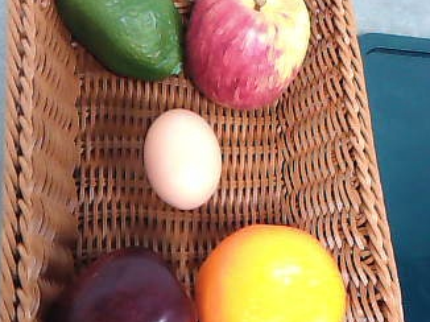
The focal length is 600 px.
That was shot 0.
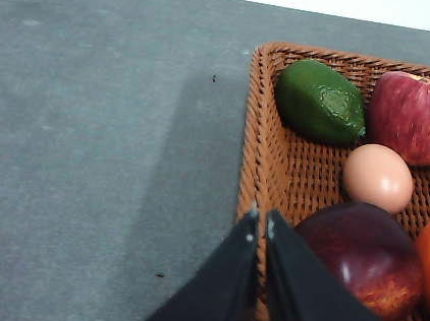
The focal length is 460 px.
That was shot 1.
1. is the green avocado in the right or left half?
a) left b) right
b) right
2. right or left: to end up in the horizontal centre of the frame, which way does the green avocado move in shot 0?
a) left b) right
b) right
